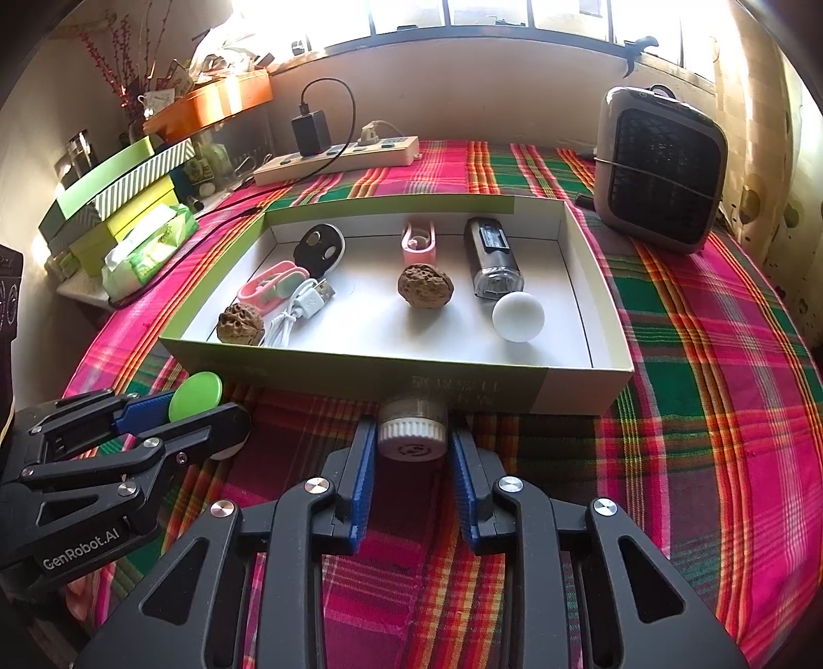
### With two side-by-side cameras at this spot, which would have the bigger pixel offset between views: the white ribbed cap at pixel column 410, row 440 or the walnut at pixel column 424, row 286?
the white ribbed cap

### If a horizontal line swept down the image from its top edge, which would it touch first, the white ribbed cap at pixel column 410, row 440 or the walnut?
the walnut

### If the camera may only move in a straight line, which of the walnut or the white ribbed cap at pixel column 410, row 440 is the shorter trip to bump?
the white ribbed cap

